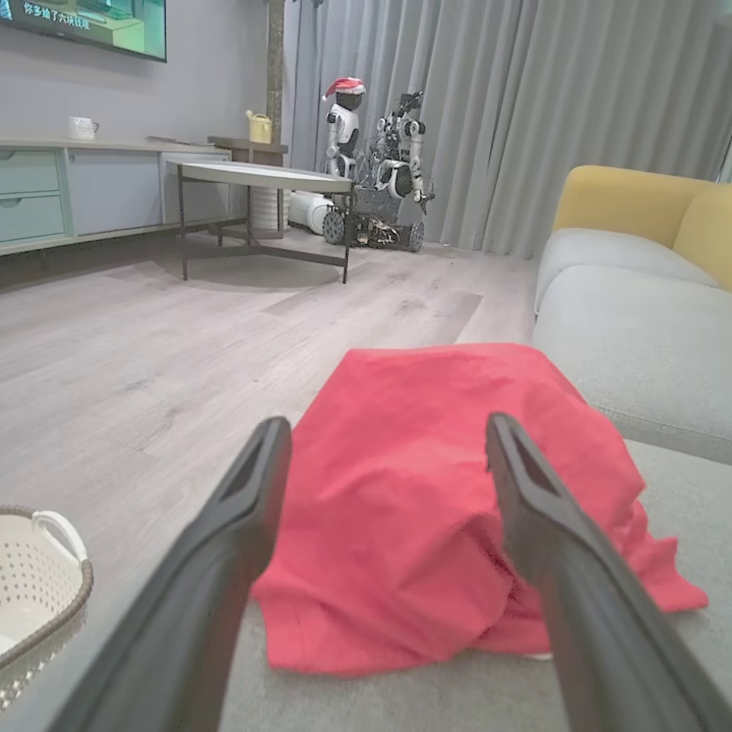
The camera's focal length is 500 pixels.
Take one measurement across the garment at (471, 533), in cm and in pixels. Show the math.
Real size: about 16.0 cm
Endpoints: (449, 347), (486, 650)
Size in pixels = sqrt((486 - 449)^2 + (650 - 347)^2) = 305 px
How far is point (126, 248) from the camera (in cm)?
248.5
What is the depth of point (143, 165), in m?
2.113
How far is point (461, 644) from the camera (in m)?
0.223
